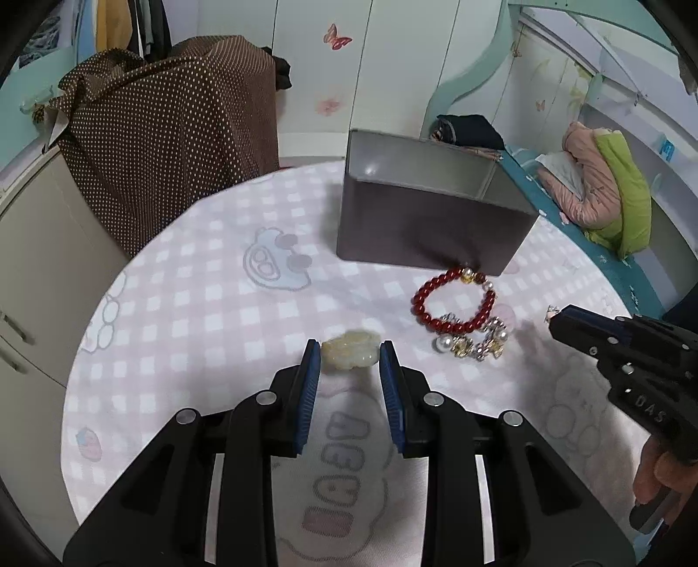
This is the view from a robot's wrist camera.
(1) Could you work out the distance between point (x=248, y=250) and point (x=208, y=80)?
1) 21 cm
2) 41 cm
Solution: 2
(2) Tell me: point (x=208, y=80) or point (x=363, y=330), which is nearer the camera?
1) point (x=208, y=80)
2) point (x=363, y=330)
Solution: 2
(3) By how much does the camera's distance to point (x=435, y=127) exceed its distance to point (x=357, y=454)?
1) 22 cm
2) 47 cm
3) 100 cm
4) 11 cm
Solution: 3
(4) How far does the camera sit from point (x=138, y=294)?
1) 8 cm
2) 15 cm
Solution: 2
